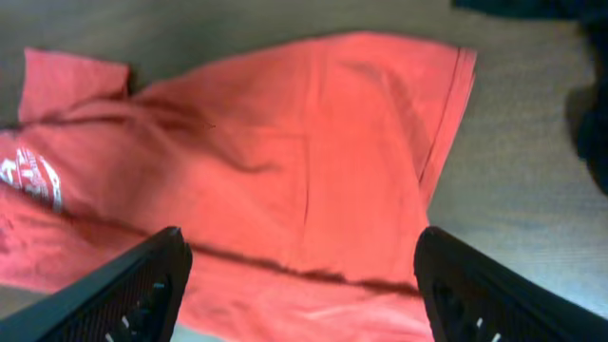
Operator: The black garment at pixel x=587, y=142 gets reached by a sideways scan starting at the image centre if the scan goes which way, left or right?
Robot: right
Operator: If you had to point to where the black garment at pixel x=587, y=142 isn't, would you point right or left of centre?
Robot: left
